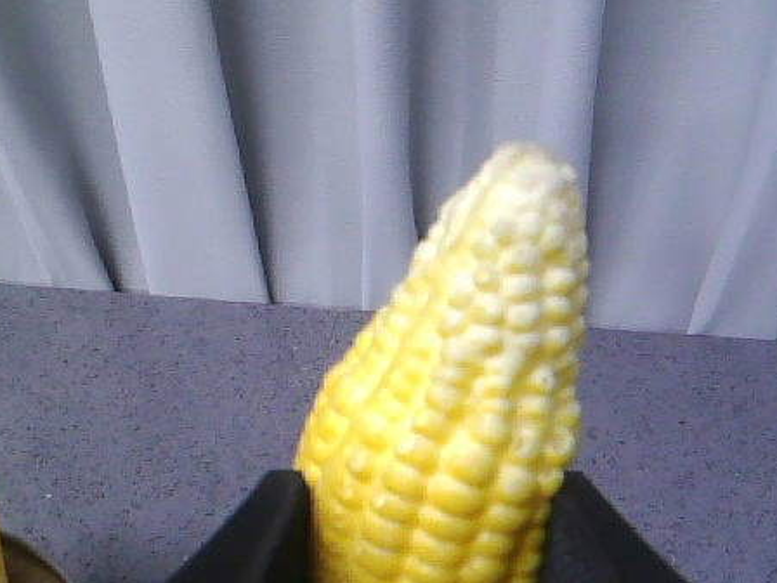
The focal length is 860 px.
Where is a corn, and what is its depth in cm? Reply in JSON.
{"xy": [441, 434], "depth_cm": 10.2}
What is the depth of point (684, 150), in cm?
59.3
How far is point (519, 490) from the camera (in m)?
0.101
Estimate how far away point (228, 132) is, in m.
0.593
